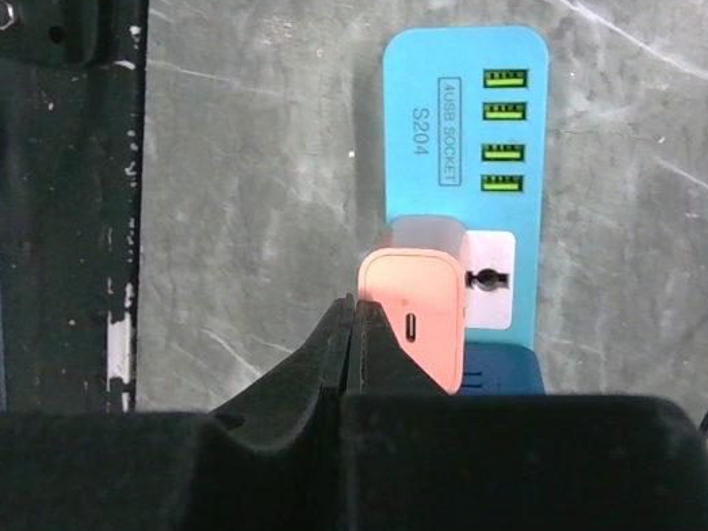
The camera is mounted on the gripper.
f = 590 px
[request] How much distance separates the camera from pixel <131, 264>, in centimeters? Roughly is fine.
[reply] Around 25 cm
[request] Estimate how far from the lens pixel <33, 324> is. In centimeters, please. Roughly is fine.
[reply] Around 26 cm
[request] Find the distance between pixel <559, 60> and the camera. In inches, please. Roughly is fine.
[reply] Around 8 in
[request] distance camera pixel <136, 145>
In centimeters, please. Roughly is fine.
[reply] Around 23 cm
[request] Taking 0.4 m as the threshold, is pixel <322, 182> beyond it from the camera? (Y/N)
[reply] N
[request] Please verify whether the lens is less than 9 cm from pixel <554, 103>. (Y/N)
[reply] N
